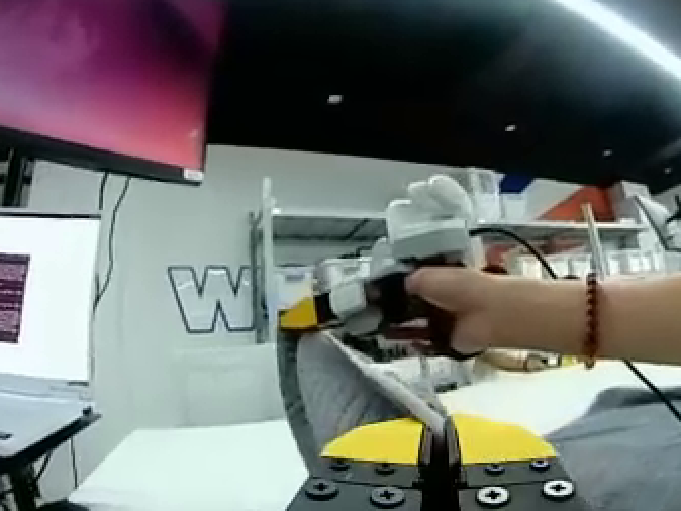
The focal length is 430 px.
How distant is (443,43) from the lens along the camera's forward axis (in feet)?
8.299

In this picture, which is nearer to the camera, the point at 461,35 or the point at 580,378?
the point at 580,378

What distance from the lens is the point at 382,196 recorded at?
3.520m

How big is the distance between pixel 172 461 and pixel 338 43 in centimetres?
251.4

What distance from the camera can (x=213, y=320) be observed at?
9.146 ft

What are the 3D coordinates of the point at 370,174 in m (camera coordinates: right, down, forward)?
(0.246, -0.676, 3.553)

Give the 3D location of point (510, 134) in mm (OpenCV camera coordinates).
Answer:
(1485, -1084, 3488)

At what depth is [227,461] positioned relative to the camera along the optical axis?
67.5 cm

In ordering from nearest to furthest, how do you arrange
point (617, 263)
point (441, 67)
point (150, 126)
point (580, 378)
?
point (150, 126)
point (580, 378)
point (441, 67)
point (617, 263)

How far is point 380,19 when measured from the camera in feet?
7.668

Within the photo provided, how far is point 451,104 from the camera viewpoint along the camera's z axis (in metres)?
3.092

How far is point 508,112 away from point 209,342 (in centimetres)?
289.8

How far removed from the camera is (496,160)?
383.5cm

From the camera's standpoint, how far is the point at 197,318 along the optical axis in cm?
274.4

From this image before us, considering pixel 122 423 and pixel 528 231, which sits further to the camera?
pixel 528 231

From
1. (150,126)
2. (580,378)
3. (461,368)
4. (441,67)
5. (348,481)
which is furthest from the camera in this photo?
(441,67)

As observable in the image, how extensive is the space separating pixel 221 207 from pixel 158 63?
2.546 meters

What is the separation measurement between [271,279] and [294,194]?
1.057 meters

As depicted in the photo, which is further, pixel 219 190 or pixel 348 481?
pixel 219 190

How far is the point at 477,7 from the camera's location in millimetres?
2237

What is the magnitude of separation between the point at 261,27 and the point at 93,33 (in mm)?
2133

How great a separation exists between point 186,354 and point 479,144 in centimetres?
317.0

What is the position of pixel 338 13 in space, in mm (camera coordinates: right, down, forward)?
(-73, -1430, 2273)
